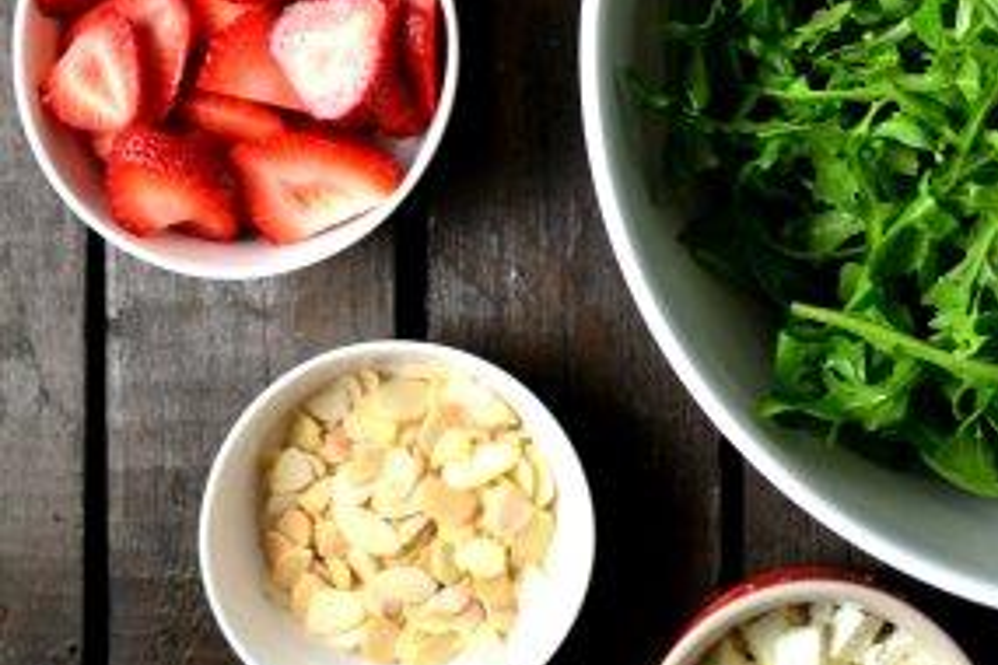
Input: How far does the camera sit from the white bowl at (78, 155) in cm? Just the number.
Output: 93.0
